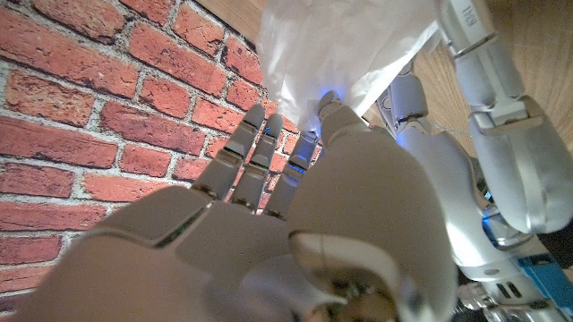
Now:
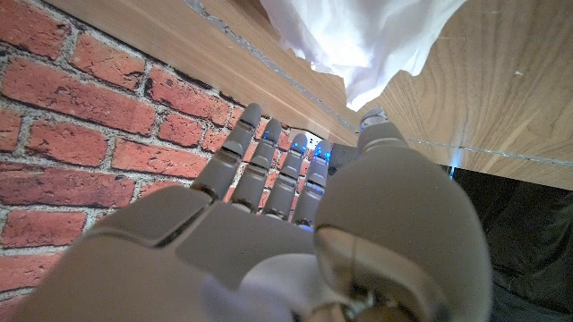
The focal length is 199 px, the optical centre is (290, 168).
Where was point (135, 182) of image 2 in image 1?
[206, 135]
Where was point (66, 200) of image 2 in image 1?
[160, 142]
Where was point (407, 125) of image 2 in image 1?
[463, 117]
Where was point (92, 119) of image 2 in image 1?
[182, 78]
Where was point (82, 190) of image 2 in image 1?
[170, 136]
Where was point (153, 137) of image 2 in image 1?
[222, 99]
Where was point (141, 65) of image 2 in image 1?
[221, 34]
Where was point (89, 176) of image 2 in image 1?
[175, 125]
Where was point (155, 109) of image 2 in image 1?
[226, 74]
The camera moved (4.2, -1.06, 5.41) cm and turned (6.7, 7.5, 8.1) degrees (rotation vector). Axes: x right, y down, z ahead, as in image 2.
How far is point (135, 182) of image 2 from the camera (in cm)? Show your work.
Same point in image 1: (206, 135)
Lens distortion: small
With the camera's turn undone = (206, 135) rotated by (-6.7, -7.5, -8.1) degrees = (172, 172)
Disparity in x = 172 − 135 = 37 px
Pixels from centre = 172 − 290 = -118 px
Depth = (focal length × move right − pixels from centre × move ahead) ÷ disparity = (199 × 4.2 − (-118) × 5.41) ÷ 37 = (835.8 − (-638.38)) ÷ 37 = 1474.18 ÷ 37 = 39.8 cm
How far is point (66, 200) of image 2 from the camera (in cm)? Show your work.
Same point in image 1: (160, 142)
Lens distortion: small
With the camera's turn undone = (160, 142) rotated by (-6.7, -7.5, -8.1) degrees = (119, 186)
Disparity in x = 119 − 66 = 53 px
Pixels from centre = 119 − 290 = -171 px
Depth = (focal length × move right − pixels from centre × move ahead) ÷ disparity = (199 × 4.2 − (-171) × 5.41) ÷ 53 = (835.8 − (-925.11)) ÷ 53 = 1760.91 ÷ 53 = 33.2 cm
